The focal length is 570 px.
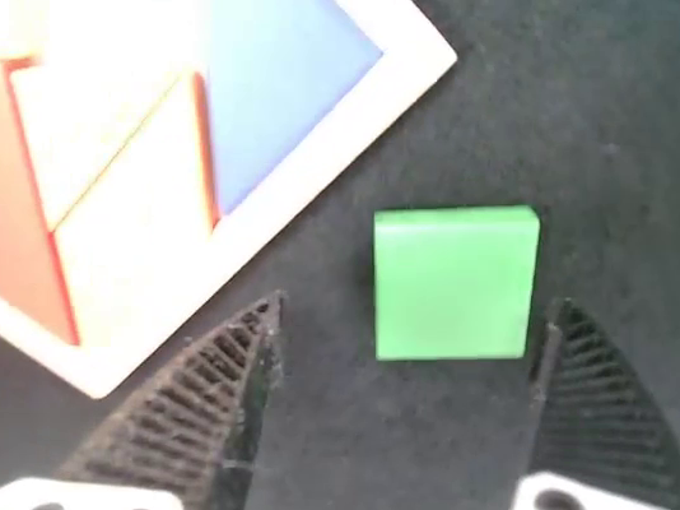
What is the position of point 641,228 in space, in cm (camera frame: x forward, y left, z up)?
(13.0, -6.9, 0.6)

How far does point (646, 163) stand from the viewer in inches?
4.87

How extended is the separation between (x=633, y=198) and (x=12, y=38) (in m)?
0.132

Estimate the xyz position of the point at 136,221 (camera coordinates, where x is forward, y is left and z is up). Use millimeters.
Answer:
(127, 45, 7)

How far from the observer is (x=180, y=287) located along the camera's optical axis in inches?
5.34

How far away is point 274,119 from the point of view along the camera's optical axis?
117 millimetres

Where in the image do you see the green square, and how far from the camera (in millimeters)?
(453, 281), 125 millimeters

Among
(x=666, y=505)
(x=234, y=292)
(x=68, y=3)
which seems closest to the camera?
(x=666, y=505)

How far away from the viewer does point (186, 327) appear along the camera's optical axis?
0.144 meters

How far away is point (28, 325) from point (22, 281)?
0.043ft

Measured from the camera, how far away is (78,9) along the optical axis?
0.108 meters

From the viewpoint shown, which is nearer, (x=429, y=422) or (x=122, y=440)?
(x=122, y=440)

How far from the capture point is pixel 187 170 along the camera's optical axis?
0.122 m

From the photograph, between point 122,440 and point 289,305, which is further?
point 289,305

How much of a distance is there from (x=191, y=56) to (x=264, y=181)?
0.028 m

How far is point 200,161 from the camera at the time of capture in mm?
120

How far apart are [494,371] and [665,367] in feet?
0.143

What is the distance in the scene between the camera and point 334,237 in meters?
0.132
